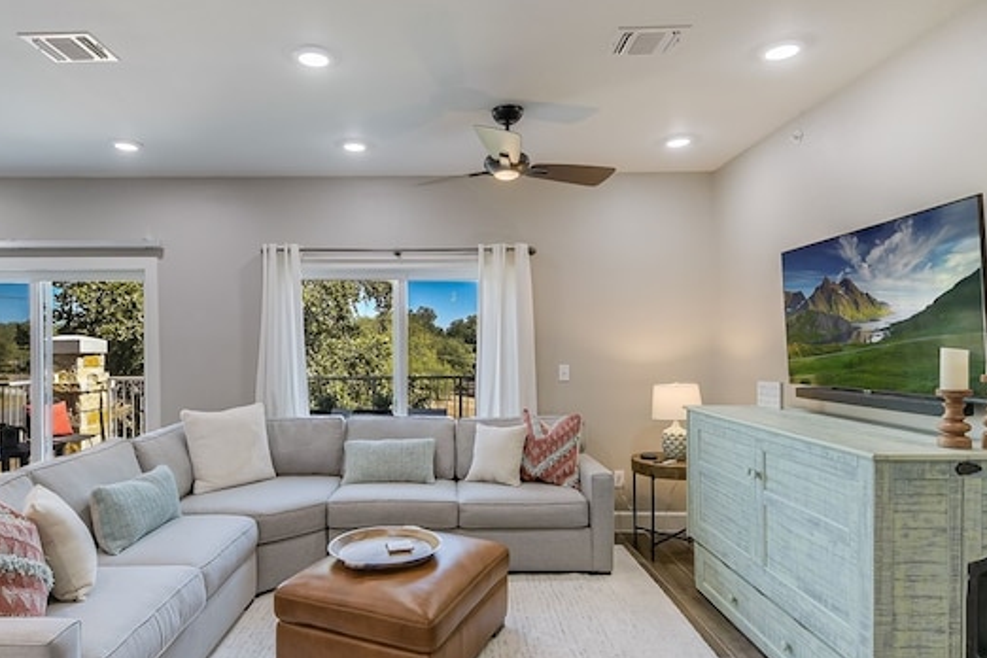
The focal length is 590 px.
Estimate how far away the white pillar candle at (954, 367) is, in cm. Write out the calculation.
Edge pixels: (955, 348), (955, 391)
Actual size ~ 15.1 cm
Size in the image = 391 - 348 = 43 px
Distance = focal length * actual size / size in the image = 590 * 15.1 / 43 = 207.2 cm
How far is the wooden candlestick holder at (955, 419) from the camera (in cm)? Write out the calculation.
Edge pixels: (957, 390), (955, 450)
Actual size ~ 20.4 cm
Size in the image = sqrt((957 - 955)**2 + (450 - 390)**2) = 60 px
Distance = focal length * actual size / size in the image = 590 * 20.4 / 60 = 200.6 cm
